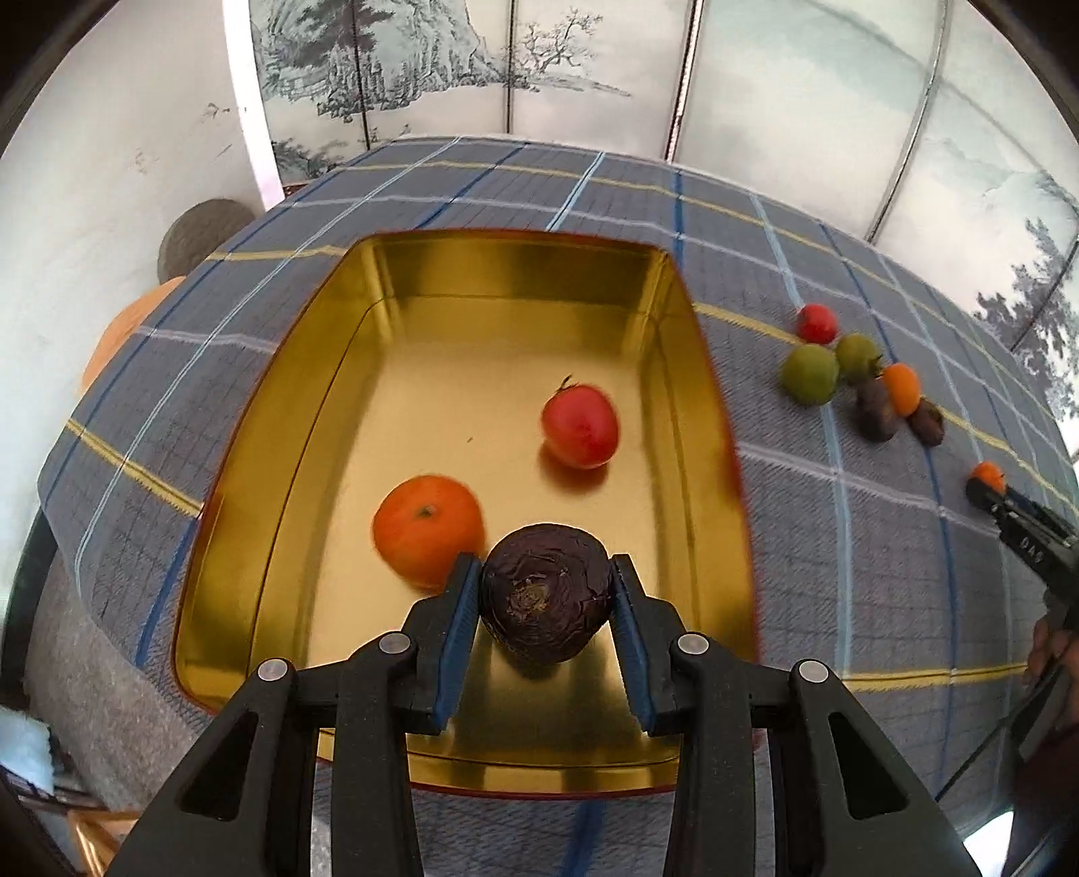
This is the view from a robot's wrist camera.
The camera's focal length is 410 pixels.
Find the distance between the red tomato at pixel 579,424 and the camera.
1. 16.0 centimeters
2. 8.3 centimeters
1
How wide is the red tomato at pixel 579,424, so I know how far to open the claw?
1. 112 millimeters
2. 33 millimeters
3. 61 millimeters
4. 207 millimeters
2
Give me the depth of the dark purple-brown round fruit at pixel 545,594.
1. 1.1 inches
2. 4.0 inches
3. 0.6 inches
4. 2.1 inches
2
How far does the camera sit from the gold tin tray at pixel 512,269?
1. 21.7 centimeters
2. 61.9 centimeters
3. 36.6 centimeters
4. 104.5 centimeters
1
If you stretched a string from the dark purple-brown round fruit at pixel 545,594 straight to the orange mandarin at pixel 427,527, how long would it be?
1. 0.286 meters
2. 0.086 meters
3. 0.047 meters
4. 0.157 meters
3
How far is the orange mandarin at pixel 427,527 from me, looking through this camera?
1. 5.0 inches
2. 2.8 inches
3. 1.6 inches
1
